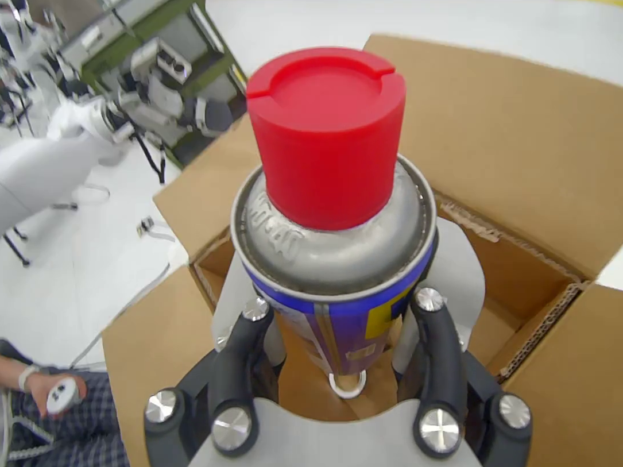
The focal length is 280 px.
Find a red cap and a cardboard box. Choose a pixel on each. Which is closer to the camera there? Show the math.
Red cap: pixel (327, 111), depth ≈ 5.4 cm
Cardboard box: pixel (546, 163), depth ≈ 19.0 cm
Depths: 5.4 < 19.0
Answer: red cap
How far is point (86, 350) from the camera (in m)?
1.315
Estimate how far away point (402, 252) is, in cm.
7.7
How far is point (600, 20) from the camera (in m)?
1.295
